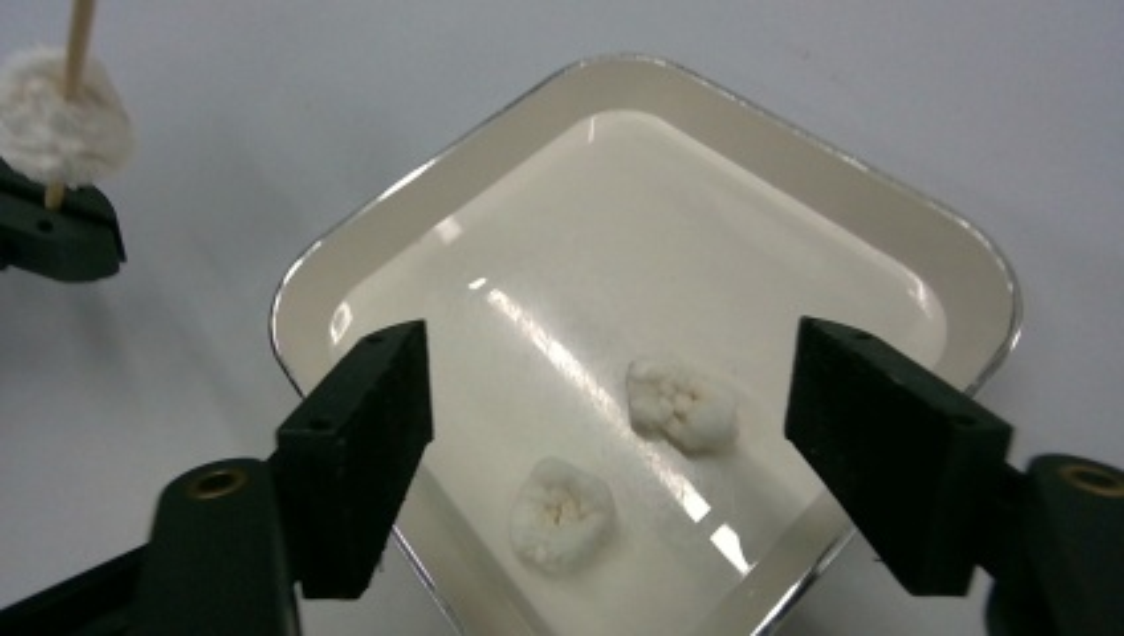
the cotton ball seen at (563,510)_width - 21mm
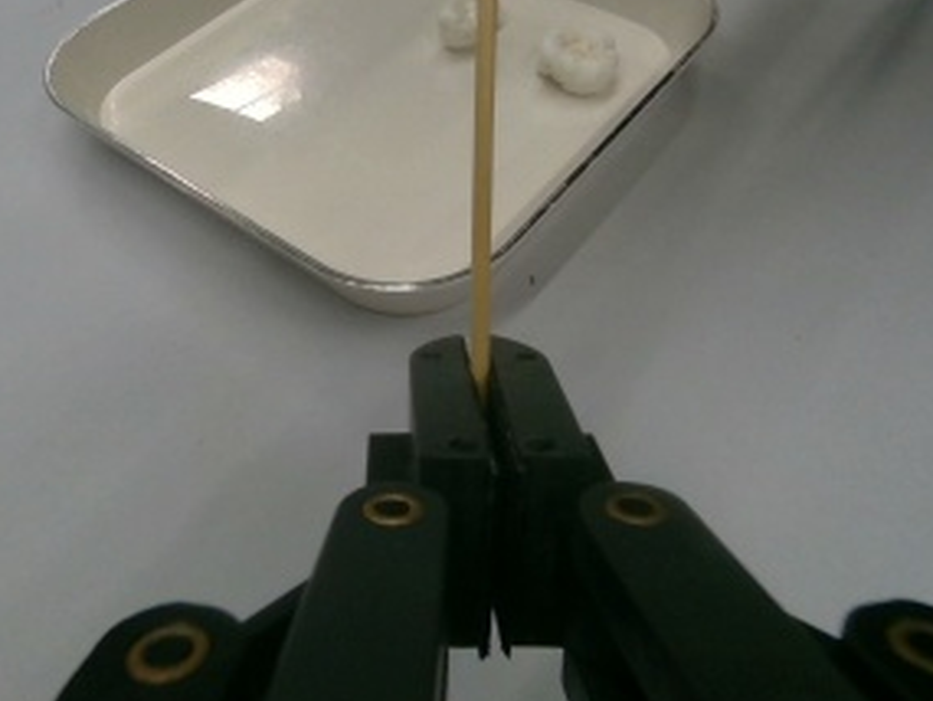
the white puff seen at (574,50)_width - 22mm
